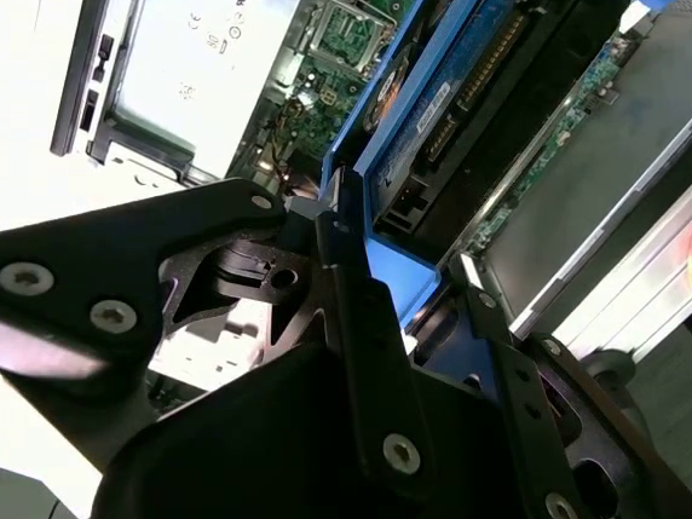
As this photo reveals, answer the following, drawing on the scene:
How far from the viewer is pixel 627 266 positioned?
519mm

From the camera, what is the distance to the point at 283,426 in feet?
0.23

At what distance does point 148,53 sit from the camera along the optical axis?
274 millimetres

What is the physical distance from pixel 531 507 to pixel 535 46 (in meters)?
0.10

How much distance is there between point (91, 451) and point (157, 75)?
0.27 m

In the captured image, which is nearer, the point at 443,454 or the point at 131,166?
the point at 443,454

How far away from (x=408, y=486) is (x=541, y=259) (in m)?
0.35

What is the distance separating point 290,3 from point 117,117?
12.7 cm

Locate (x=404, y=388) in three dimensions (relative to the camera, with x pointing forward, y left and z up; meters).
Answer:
(0.077, -0.009, -0.021)

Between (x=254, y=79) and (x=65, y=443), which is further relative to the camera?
(x=254, y=79)

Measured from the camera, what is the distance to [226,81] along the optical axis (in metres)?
0.28

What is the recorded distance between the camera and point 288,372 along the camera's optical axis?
0.08m

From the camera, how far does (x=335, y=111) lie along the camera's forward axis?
1.392ft

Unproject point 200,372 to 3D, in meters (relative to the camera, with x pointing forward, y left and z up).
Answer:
(0.622, 0.188, -0.145)

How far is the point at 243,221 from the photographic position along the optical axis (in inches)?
4.00

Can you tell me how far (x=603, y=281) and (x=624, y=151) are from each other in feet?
0.32

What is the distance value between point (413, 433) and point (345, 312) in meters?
0.03

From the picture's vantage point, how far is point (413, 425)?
0.234 ft

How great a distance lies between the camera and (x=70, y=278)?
6.9cm

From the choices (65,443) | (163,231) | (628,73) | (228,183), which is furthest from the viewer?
(628,73)

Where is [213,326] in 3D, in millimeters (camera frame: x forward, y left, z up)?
(420, 115, -58)

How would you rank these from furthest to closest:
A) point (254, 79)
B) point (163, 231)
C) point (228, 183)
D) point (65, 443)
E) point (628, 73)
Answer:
point (628, 73) → point (254, 79) → point (228, 183) → point (163, 231) → point (65, 443)

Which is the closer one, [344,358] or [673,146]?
[344,358]
